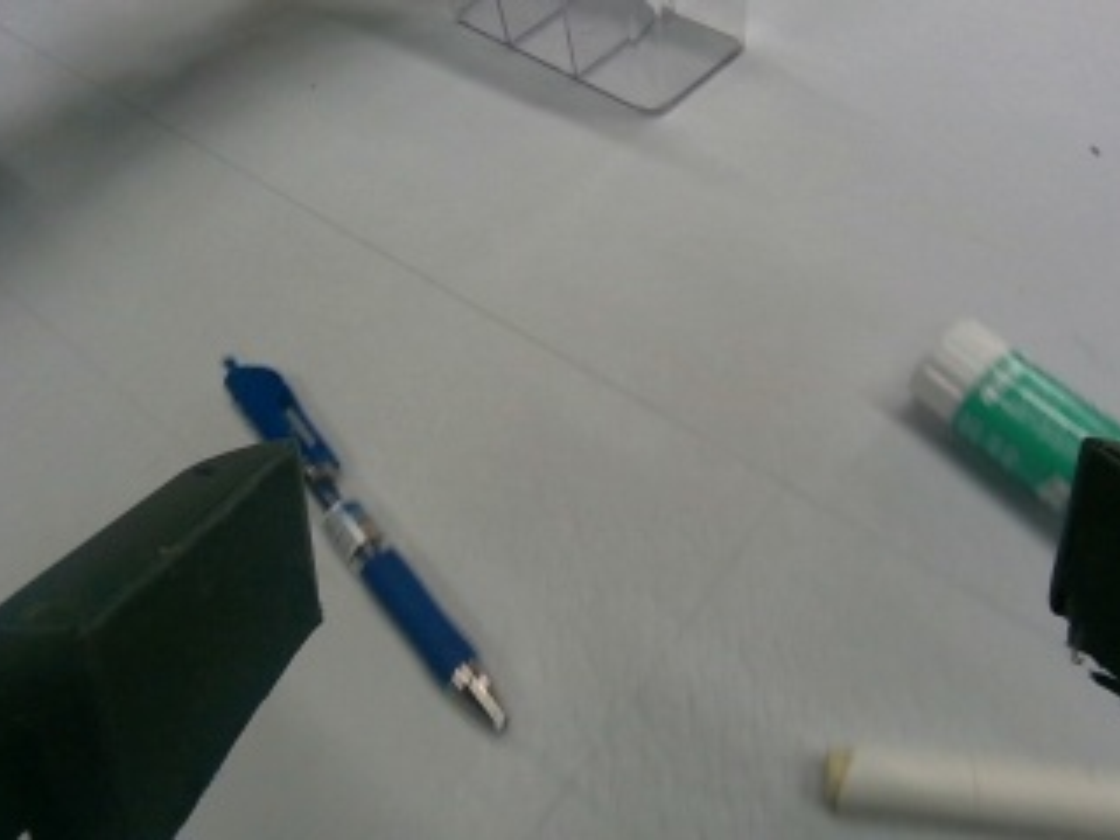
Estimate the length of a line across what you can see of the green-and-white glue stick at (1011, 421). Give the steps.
True size ≈ 2.3 cm
Opposite edges: (988, 452), (1048, 375)
Size in pixels = √((1048 - 988)² + (452 - 375)²) = 98 px
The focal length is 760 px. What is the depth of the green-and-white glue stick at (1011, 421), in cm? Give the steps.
Depth = focal length × true size / size in pixels = 760 × 2.3 / 98 = 17.8 cm
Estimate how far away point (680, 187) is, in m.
0.270
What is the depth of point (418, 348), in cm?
24.6
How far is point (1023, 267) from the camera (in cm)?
23.5
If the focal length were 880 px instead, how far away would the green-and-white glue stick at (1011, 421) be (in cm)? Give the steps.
Depth = focal length × true size / size in pixels = 880 × 2.3 / 98 = 20.7 cm
